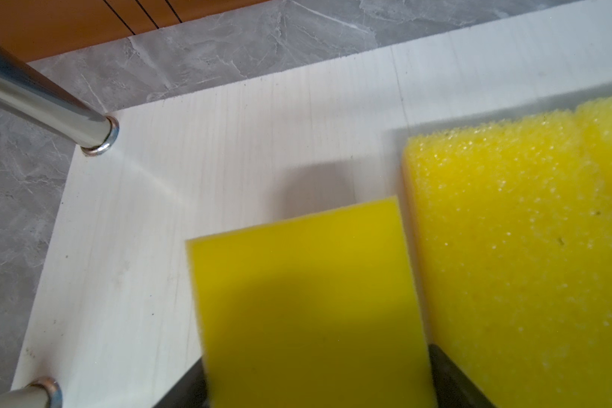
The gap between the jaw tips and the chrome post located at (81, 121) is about 20.5 centimetres.
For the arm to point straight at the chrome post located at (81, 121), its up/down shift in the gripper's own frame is 6.4 centimetres up.
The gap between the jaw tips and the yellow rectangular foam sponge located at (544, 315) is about 7.9 centimetres.
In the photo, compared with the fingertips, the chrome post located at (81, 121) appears higher.
